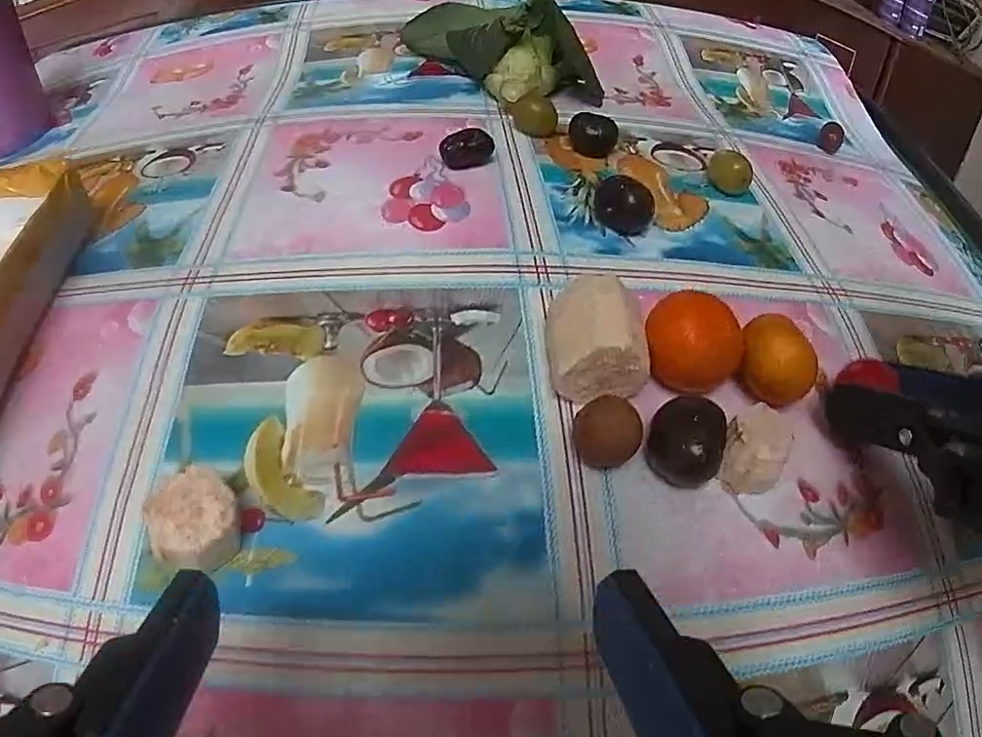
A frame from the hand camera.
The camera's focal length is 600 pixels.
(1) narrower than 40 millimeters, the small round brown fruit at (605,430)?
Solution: yes
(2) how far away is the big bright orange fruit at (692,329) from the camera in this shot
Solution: ~175 millimeters
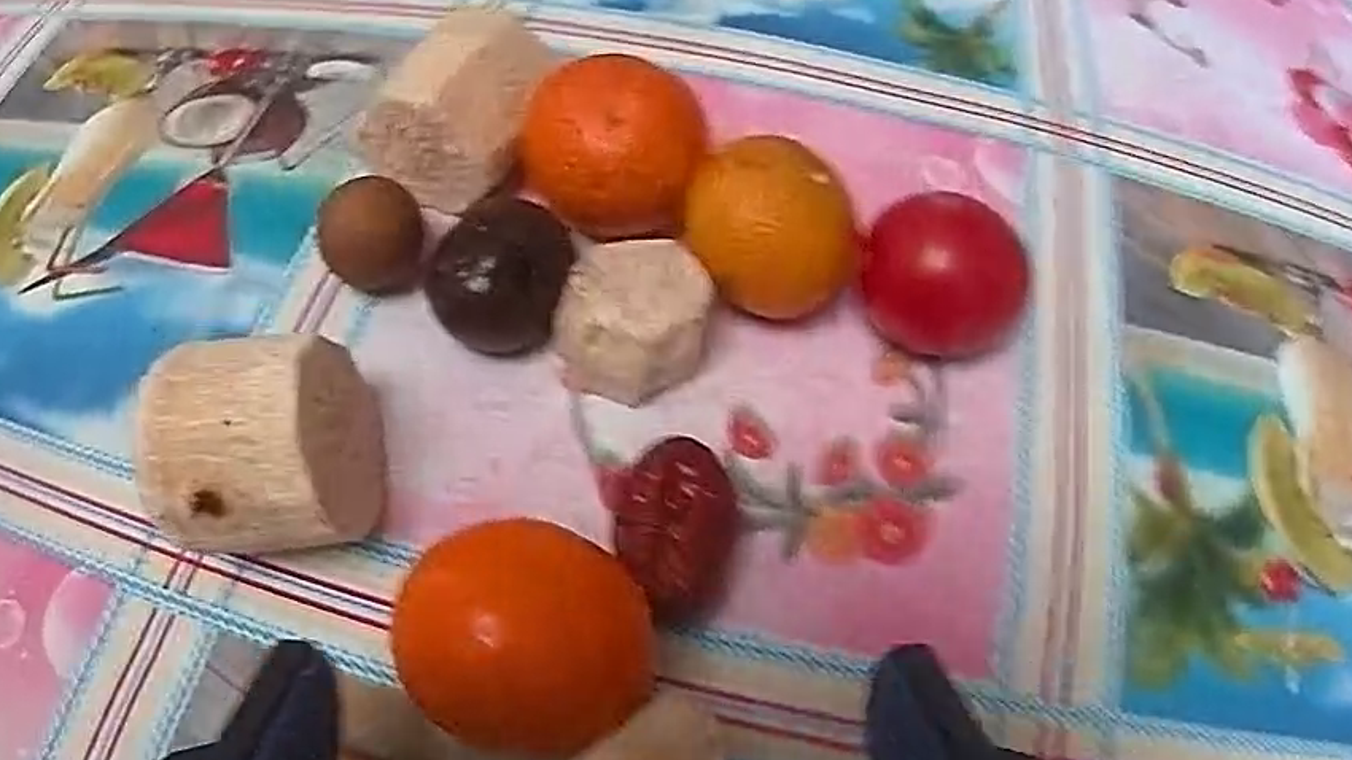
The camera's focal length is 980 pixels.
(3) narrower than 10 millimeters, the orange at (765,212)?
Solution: no
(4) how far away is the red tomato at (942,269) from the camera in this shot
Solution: ~159 millimeters
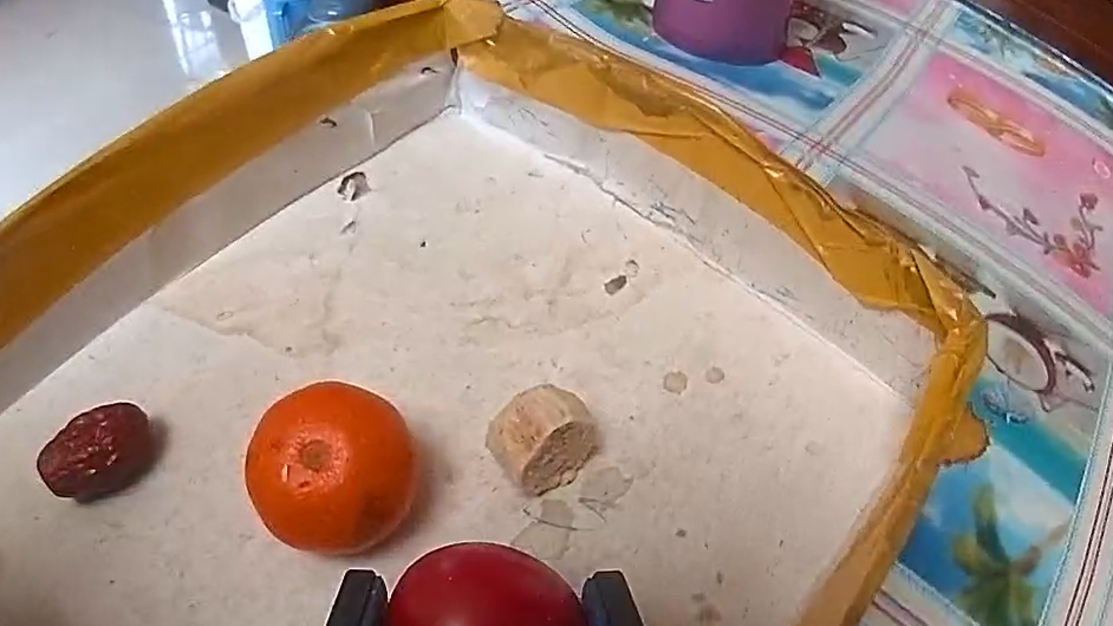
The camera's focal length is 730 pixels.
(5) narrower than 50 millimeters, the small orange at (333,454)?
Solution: yes
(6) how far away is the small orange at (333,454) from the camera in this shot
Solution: ~136 millimeters
